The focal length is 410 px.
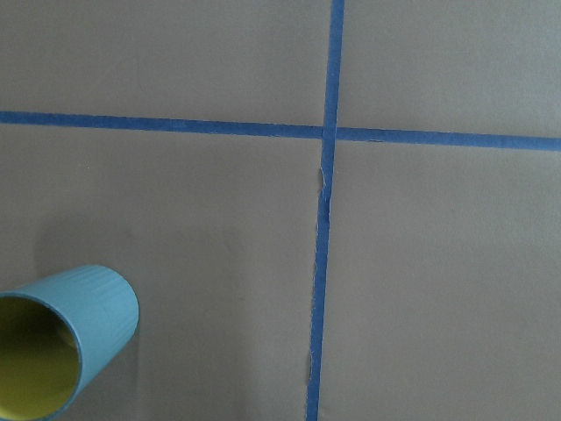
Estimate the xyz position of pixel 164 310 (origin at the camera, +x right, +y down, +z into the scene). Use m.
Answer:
(-0.097, 0.085, 0.337)

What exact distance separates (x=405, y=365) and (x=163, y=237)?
22.5cm

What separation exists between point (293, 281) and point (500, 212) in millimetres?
176

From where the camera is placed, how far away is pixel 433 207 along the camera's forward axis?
0.33 meters

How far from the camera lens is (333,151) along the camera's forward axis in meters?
0.33

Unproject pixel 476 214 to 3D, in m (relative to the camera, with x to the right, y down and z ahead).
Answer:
(0.156, 0.004, 0.326)

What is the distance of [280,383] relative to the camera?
1.108ft

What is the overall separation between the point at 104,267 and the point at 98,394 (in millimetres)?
109

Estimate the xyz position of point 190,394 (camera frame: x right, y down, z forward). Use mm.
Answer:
(-76, 155, 340)

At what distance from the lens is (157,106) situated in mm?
327

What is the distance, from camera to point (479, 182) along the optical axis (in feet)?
1.06

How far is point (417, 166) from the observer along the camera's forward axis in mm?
324

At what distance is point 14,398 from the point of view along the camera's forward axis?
260 mm

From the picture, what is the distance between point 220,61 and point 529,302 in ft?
1.04

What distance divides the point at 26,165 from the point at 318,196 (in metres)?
0.24

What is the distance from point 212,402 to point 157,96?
0.26 m

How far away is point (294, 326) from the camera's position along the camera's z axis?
0.34 metres

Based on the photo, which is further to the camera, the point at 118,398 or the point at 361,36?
the point at 118,398

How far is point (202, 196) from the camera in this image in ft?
1.08
